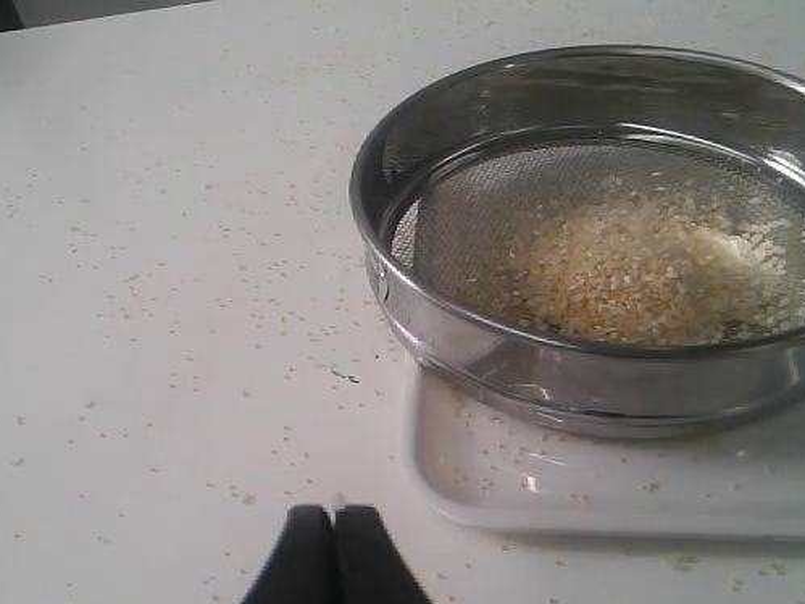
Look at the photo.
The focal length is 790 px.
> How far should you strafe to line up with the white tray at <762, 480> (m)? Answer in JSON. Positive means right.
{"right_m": 0.143}
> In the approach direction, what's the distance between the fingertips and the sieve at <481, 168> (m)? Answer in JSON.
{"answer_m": 0.292}
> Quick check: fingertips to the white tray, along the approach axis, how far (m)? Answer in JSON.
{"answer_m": 0.131}
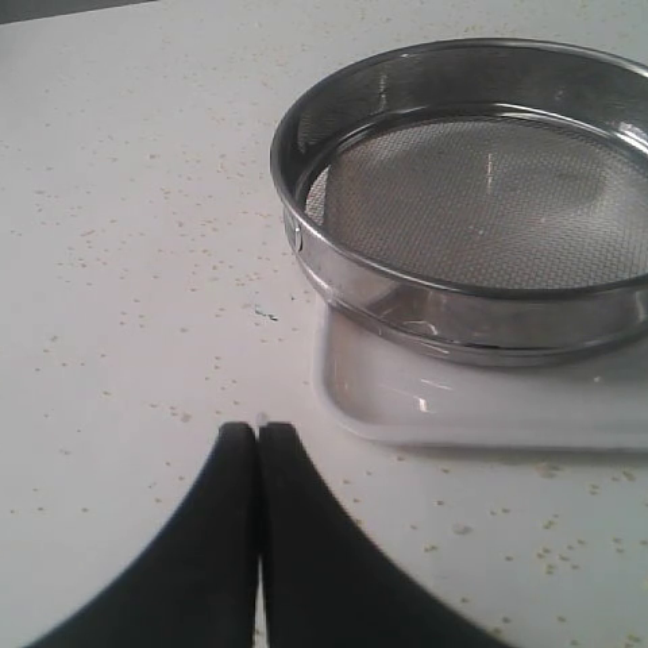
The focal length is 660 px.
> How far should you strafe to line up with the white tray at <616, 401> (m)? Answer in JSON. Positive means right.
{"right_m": 0.143}
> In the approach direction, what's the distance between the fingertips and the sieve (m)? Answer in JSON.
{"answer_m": 0.241}
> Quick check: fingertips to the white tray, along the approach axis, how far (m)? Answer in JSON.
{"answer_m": 0.131}
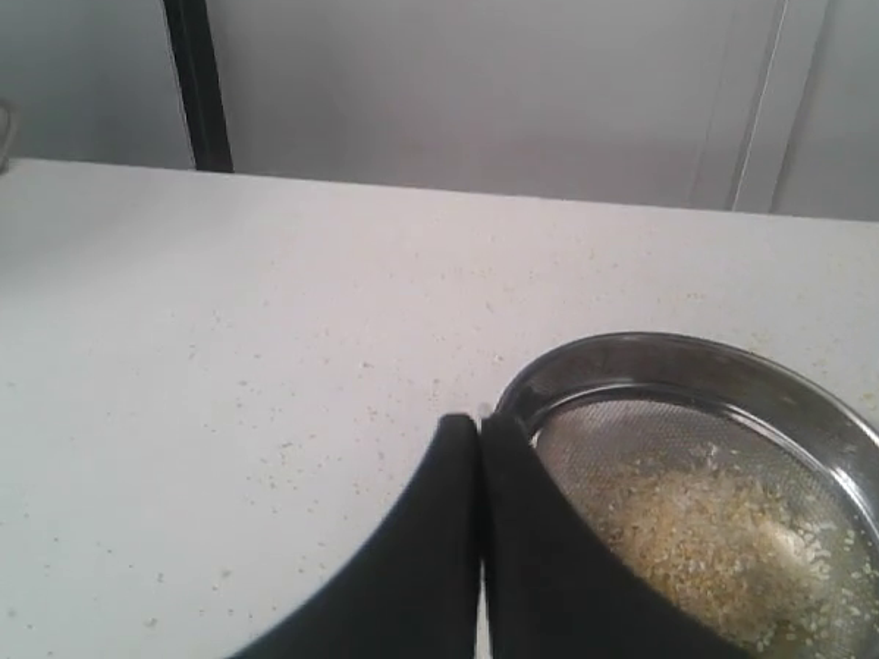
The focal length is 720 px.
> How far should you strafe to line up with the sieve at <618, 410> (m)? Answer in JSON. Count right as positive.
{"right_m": 0.087}
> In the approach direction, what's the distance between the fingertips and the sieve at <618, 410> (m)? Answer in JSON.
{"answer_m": 0.271}
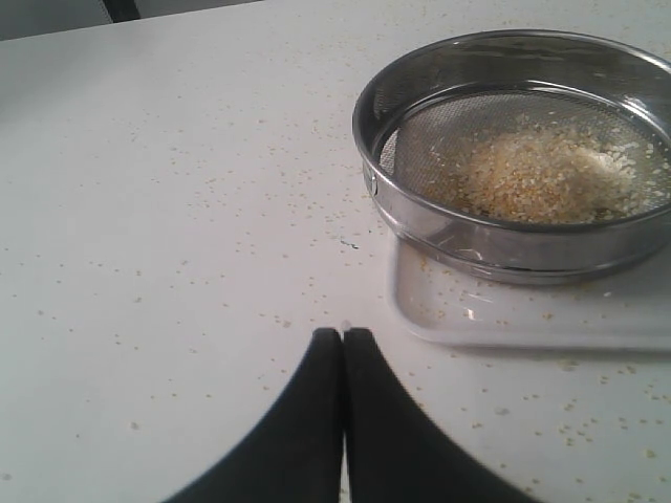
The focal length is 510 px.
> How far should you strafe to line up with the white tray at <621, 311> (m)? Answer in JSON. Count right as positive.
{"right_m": 0.143}
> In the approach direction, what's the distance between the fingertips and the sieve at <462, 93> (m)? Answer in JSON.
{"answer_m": 0.303}
